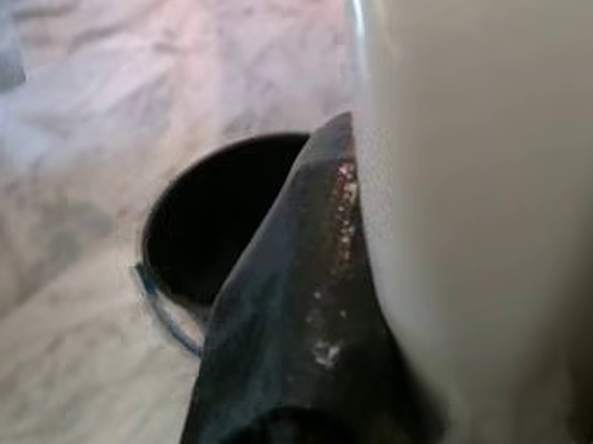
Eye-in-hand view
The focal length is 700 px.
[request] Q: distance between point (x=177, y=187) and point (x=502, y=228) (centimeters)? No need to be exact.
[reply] 84 centimeters
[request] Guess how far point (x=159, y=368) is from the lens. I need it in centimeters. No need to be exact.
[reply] 107 centimeters
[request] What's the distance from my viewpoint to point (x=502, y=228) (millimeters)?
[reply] 78 millimeters
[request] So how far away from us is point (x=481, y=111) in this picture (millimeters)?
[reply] 73 millimeters
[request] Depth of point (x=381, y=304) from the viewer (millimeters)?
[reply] 77 millimeters
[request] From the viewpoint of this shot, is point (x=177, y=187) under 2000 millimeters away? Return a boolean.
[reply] true
